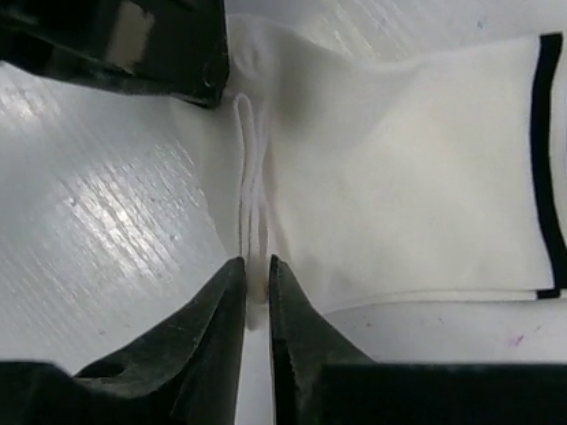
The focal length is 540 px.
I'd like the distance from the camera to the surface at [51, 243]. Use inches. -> About 6.8 inches from the camera.
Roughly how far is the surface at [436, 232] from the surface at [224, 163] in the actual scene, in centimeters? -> Looks like 7.0 centimeters.
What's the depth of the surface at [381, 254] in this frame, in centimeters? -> The camera is 16.9 centimeters from the surface at [381, 254].
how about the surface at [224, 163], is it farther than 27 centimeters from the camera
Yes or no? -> no
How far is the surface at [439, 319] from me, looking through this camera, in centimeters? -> It's 17.1 centimeters away.
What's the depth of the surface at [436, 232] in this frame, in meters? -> Maybe 0.169 meters.
